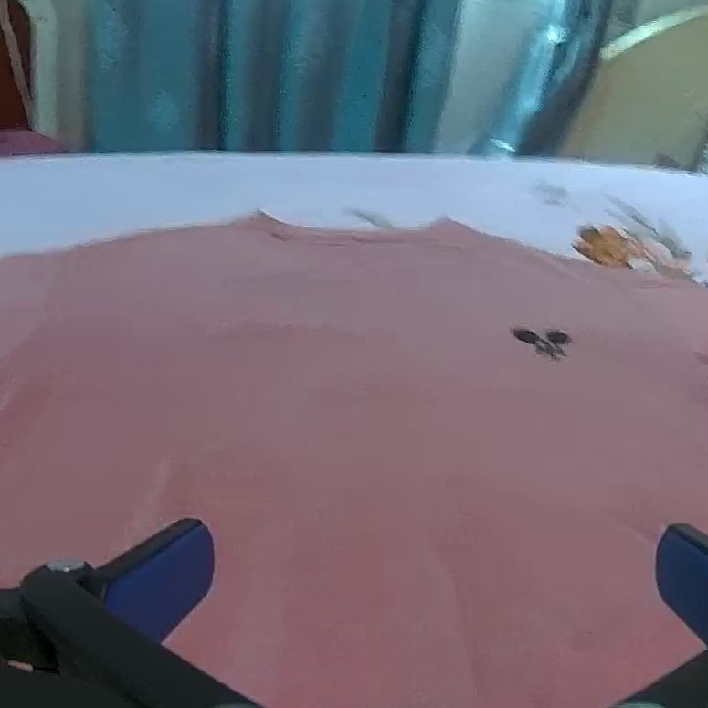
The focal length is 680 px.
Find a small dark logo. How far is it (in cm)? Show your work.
Pixel: (542, 343)
Edge pixels: (512, 328), (566, 348)
Apparent span = √((566 - 512)² + (348 - 328)²) = 58 px
Real span ≈ 4.2 cm
Depth = focal length × real span / apparent span = 680 × 4.2 / 58 = 49.2 cm
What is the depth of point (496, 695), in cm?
24.6
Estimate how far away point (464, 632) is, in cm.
27.1
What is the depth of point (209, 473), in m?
0.32
